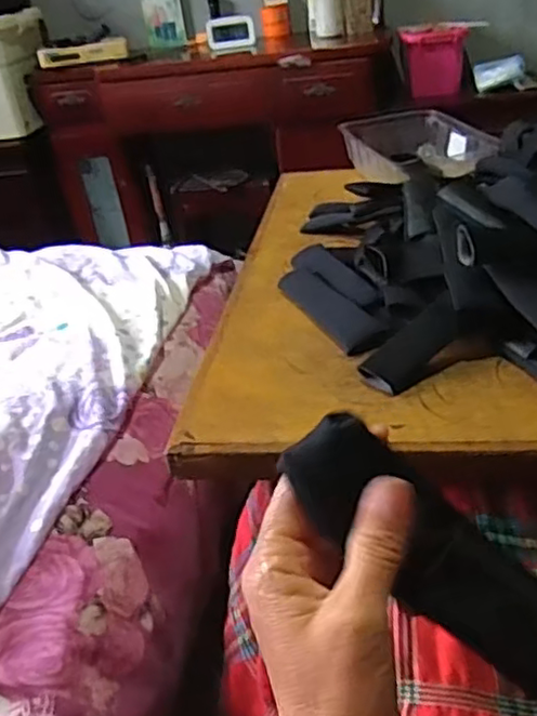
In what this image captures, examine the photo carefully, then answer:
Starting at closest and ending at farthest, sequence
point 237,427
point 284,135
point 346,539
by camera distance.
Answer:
point 346,539, point 237,427, point 284,135

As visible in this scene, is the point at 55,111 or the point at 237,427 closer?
the point at 237,427

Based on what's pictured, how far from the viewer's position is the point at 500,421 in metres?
0.543

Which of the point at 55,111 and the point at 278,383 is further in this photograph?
the point at 55,111

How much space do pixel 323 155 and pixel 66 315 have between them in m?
1.188

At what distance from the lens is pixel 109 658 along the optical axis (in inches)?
25.82

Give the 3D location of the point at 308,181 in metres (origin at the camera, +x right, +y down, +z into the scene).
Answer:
(0.066, -0.290, 1.143)

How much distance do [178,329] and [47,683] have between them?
57.9cm

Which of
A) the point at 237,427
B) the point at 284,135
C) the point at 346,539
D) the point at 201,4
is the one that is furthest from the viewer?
the point at 201,4

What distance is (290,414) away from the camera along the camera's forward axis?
58.8cm

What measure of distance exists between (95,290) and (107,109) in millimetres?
1172

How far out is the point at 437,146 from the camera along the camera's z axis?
3.741 feet

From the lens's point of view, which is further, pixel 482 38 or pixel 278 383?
pixel 482 38

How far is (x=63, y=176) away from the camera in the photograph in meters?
2.309

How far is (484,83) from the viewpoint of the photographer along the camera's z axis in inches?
75.82

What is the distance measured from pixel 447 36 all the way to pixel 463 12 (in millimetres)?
284

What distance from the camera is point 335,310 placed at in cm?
72.2

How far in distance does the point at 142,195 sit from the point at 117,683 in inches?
72.40

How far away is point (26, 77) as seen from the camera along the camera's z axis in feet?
6.969

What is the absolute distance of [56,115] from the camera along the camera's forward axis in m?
2.177

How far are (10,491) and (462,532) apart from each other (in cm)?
58.4

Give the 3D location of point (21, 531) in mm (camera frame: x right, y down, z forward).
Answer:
(-250, 177, 697)

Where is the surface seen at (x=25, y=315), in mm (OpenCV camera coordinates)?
(-376, -65, 1088)
